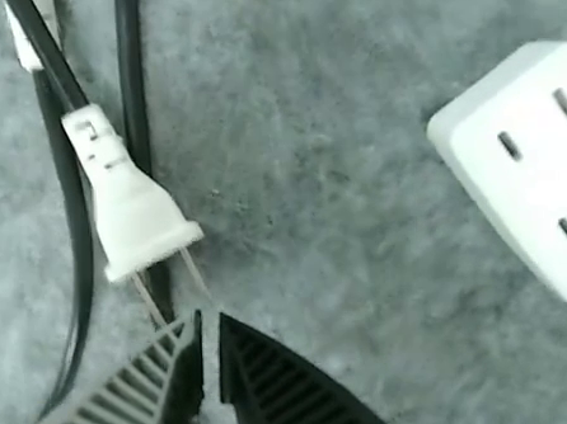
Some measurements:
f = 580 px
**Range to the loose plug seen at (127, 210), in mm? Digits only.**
112

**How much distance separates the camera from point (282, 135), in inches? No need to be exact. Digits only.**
5

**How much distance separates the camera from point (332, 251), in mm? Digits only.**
121

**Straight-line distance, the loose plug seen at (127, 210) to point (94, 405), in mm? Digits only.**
39

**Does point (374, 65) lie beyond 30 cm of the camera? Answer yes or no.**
No

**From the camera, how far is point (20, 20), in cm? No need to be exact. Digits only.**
11

